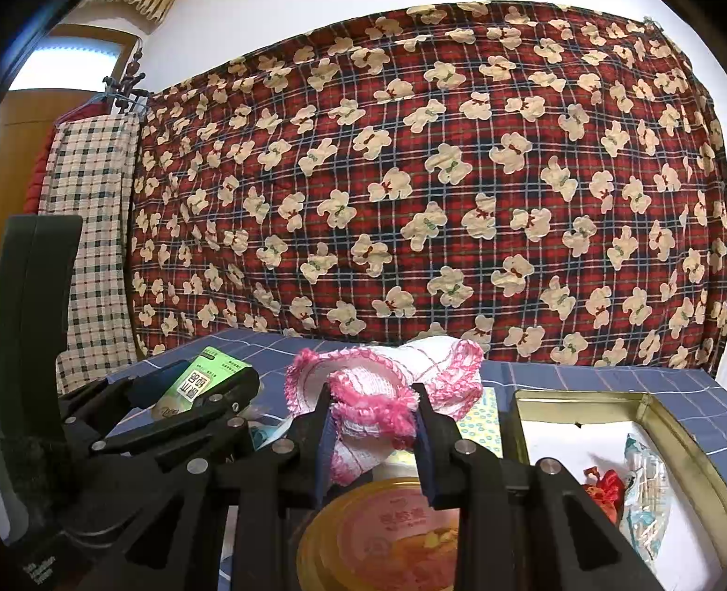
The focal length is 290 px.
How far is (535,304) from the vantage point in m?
0.43

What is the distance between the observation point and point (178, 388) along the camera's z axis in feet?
0.47

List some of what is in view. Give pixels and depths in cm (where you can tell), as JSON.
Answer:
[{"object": "round pink-lidded tin", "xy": [387, 542], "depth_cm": 10.2}, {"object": "open gold tin box", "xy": [686, 444]}]

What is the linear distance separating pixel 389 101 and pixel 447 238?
0.29 metres

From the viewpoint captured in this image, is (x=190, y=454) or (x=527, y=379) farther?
(x=527, y=379)

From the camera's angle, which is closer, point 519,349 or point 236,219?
point 519,349

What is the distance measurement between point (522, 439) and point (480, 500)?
0.17m

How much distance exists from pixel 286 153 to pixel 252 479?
576 mm

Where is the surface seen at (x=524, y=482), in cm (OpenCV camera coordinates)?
(4.6, 5.2, 6.0)

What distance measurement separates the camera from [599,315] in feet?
1.28

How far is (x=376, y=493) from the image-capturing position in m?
0.14

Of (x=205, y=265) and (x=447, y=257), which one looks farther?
(x=205, y=265)

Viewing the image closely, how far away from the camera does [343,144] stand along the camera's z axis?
1.564 ft

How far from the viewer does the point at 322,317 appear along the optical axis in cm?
55.8

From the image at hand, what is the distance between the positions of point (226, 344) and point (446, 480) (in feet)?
1.86

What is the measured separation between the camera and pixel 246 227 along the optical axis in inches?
22.37

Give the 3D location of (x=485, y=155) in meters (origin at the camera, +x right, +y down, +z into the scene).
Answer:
(0.194, -0.230, 0.398)

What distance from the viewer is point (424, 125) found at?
425mm
